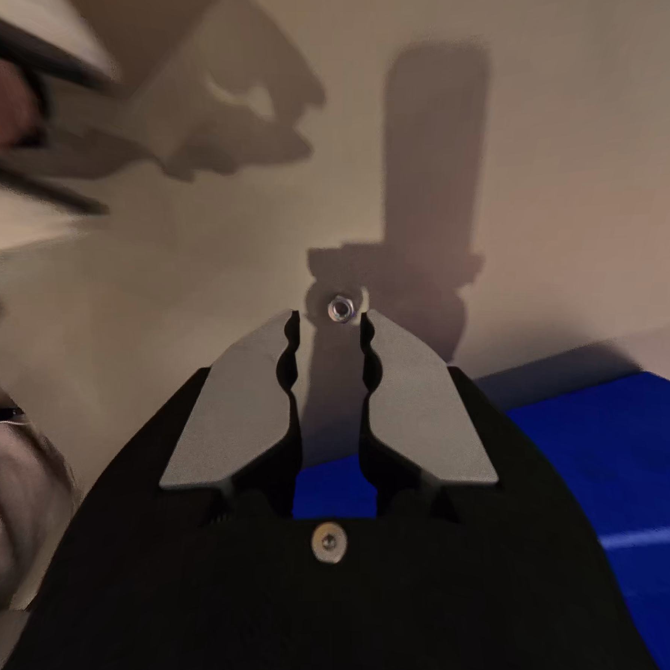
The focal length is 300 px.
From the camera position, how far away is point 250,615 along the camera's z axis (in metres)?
0.04

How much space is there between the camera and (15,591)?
11.55 inches

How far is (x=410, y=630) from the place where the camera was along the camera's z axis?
0.04 meters

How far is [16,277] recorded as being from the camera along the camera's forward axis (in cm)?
24.0

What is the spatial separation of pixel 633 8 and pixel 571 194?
7.4 centimetres

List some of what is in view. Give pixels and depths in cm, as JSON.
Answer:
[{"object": "small steel nut", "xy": [340, 309], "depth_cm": 20.4}]

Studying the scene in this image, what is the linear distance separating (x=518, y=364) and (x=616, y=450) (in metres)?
0.07

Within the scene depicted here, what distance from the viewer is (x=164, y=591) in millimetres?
45

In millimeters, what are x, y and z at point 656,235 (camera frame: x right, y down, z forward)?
(169, -53, 159)

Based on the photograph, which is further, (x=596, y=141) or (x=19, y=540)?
(x=19, y=540)

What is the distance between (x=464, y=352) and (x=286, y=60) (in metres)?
0.20

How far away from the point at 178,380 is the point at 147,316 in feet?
0.18

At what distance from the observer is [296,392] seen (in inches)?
9.18

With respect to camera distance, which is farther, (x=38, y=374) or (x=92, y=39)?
(x=38, y=374)

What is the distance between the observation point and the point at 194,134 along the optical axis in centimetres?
18.0

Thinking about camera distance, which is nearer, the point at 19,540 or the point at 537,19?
the point at 537,19

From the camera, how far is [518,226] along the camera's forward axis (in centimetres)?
16.9

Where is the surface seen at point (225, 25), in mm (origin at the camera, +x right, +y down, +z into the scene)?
(-58, -164, 157)
